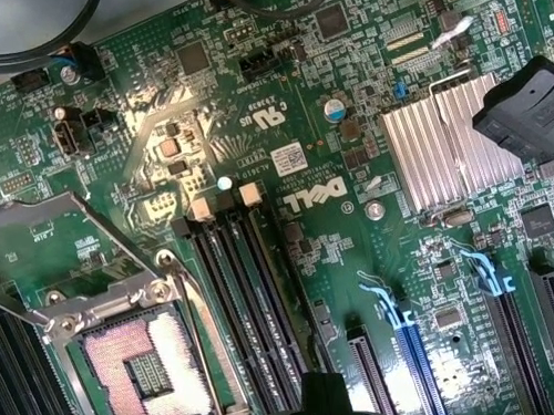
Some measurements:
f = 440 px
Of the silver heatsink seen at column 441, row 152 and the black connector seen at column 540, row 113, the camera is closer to the black connector.
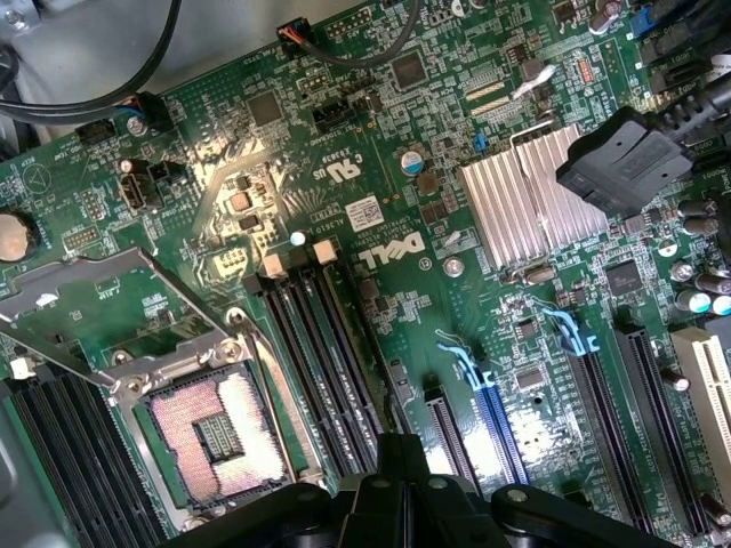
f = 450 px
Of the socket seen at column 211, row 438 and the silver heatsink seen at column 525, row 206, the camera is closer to the silver heatsink.
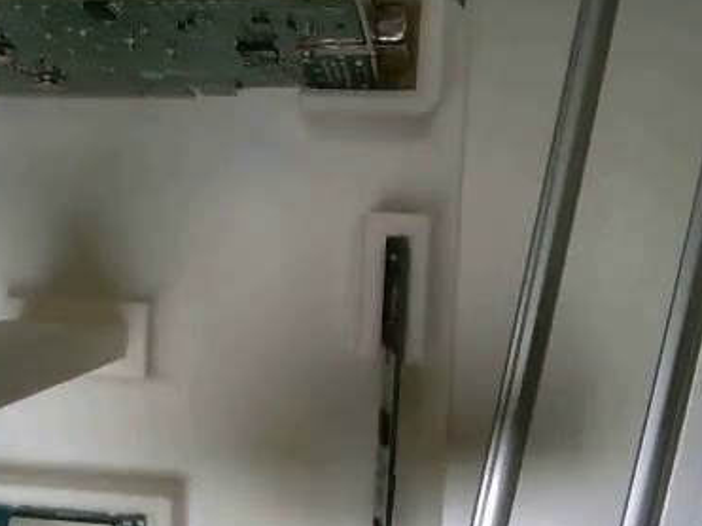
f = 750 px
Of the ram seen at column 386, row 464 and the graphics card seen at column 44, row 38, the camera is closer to the graphics card.
